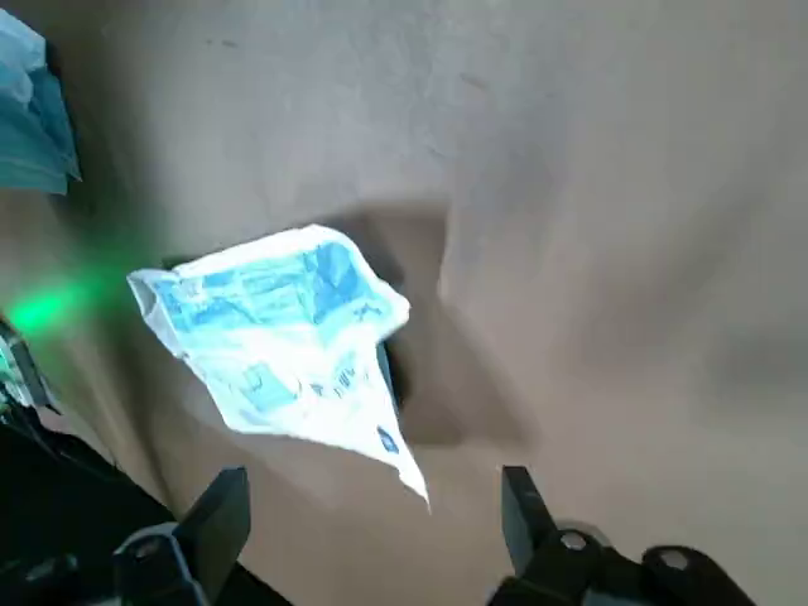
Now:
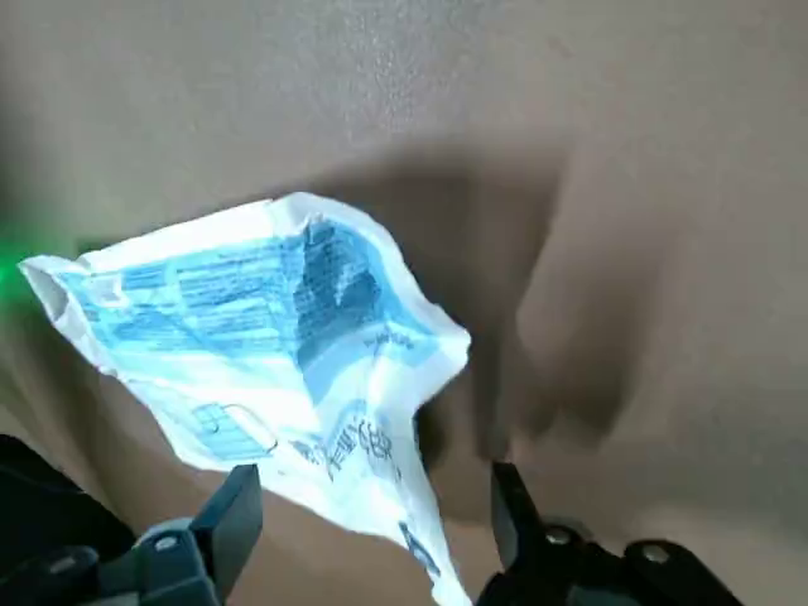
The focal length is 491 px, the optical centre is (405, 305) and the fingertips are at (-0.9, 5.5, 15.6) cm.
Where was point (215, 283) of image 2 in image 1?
[265, 280]
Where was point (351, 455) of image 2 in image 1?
[348, 390]
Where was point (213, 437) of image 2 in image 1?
[258, 392]
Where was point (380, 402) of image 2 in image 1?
[364, 350]
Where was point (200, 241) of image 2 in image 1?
[255, 255]
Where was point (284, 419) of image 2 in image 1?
[306, 368]
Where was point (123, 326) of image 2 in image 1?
[200, 313]
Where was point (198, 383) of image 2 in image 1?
[250, 349]
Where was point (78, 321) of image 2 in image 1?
[162, 317]
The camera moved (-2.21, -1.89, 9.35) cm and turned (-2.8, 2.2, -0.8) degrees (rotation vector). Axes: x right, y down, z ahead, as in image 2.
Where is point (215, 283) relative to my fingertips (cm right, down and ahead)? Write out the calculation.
In image 1: (265, 280)
Lens distortion: small
With the camera's turn undone = (265, 280) rotated by (2.8, -2.2, 0.8) degrees = (244, 253)
Disparity in y = 253 - 283 = -30 px
Pixels from centre = 253 - 305 = -52 px
Depth = (focal length * move down - pixels from centre * move ahead) / disparity = (491 * (-1.89) - (-52) * 9.35) / (-30) = (-927.99 - (-486.2)) / (-30) = -441.79 / (-30) = 14.7 cm
Right of the camera = (x - centre x) * depth / focal length = (215 - 405) * 14.7 / 491 = -5.7 cm
Down from the camera = (y - centre y) * depth / focal length = (283 - 305) * 14.7 / 491 = -0.7 cm
From the fingertips = (right, down, depth) - fingertips = (-5.7, -0.7, 14.7) - (-0.9, 5.5, 15.6) = (-4.8, -6.2, -0.9) cm
Between the fingers? no
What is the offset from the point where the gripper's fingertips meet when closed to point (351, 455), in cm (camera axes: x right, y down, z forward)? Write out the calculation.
In image 1: (348, 390)
Lens distortion: small
With the camera's turn undone = (348, 390) rotated by (2.8, -2.2, 0.8) degrees = (328, 365)
Disparity in y = 365 - 455 = -90 px
Pixels from centre = 365 - 305 = 60 px
Depth = (focal length * move down - pixels from centre * move ahead) / disparity = (491 * (-1.89) - 60 * 9.35) / (-90) = (-927.99 - 561) / (-90) = -1488.99 / (-90) = 16.5 cm
Right of the camera = (x - centre x) * depth / focal length = (351 - 405) * 16.5 / 491 = -1.8 cm
Down from the camera = (y - centre y) * depth / focal length = (455 - 305) * 16.5 / 491 = 5.0 cm
From the fingertips = (right, down, depth) - fingertips = (-1.8, 5.0, 16.5) - (-0.9, 5.5, 15.6) = (-0.9, -0.5, 0.9) cm
Between the fingers? maybe
